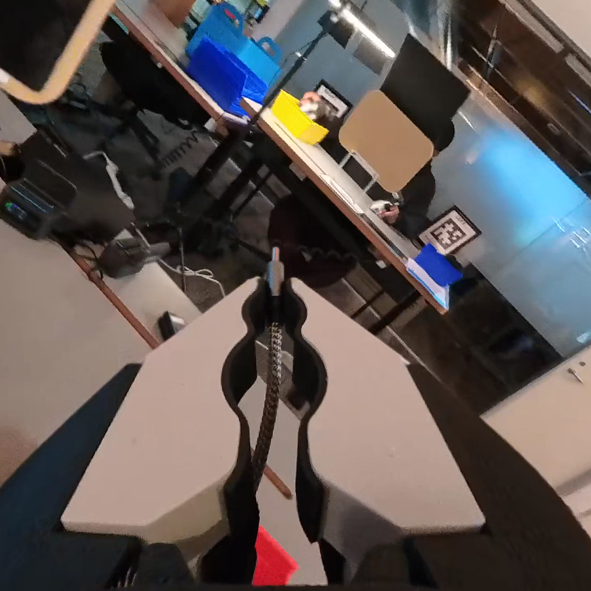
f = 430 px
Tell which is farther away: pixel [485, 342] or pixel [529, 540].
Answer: pixel [485, 342]
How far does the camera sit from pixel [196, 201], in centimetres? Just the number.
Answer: 228.1
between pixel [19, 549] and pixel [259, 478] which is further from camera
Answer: pixel [259, 478]
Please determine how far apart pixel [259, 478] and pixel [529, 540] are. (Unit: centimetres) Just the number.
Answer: 11.0
